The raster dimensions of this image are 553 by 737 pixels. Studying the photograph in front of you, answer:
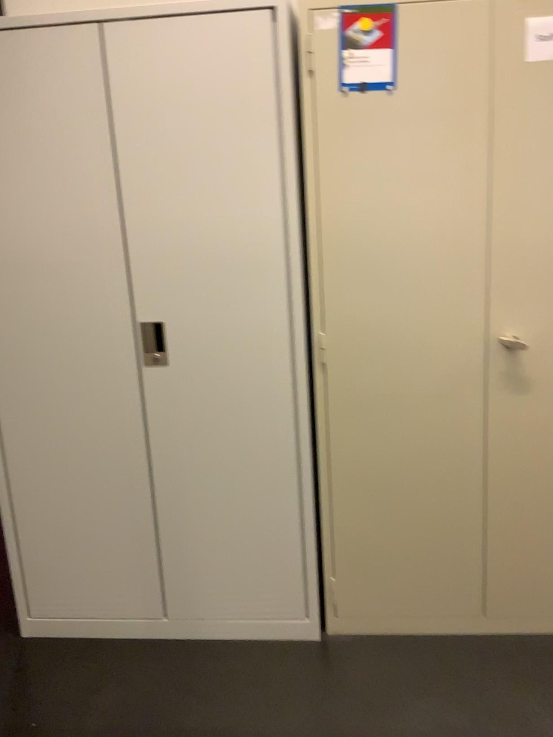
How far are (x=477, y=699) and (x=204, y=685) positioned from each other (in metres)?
0.78

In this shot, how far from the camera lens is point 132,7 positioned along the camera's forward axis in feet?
7.56

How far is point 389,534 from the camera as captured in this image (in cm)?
223

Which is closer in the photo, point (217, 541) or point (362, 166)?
point (362, 166)

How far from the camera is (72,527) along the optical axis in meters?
2.31

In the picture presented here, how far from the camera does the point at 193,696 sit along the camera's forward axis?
2.11m

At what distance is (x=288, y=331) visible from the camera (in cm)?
206

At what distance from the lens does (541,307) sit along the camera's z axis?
6.61ft

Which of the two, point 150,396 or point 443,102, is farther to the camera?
point 150,396

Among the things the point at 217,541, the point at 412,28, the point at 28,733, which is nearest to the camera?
the point at 412,28

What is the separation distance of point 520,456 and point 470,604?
1.72ft

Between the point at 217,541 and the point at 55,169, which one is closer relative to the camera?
the point at 55,169

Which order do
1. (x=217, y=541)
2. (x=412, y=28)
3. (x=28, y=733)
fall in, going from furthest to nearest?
(x=217, y=541) → (x=28, y=733) → (x=412, y=28)

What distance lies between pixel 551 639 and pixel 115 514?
1.41 metres

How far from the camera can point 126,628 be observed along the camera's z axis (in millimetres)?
2365

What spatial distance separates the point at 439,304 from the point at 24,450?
1.34 metres

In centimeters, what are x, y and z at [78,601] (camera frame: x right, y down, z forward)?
(-64, 76, 237)

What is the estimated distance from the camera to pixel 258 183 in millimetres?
1961

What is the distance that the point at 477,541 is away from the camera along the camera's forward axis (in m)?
2.21

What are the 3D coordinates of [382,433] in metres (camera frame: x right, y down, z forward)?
(0.32, 0.19, 2.14)

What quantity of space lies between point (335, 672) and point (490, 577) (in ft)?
1.83

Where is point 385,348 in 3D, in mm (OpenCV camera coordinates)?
(315, -57, 2066)

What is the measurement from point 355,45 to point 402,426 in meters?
1.07
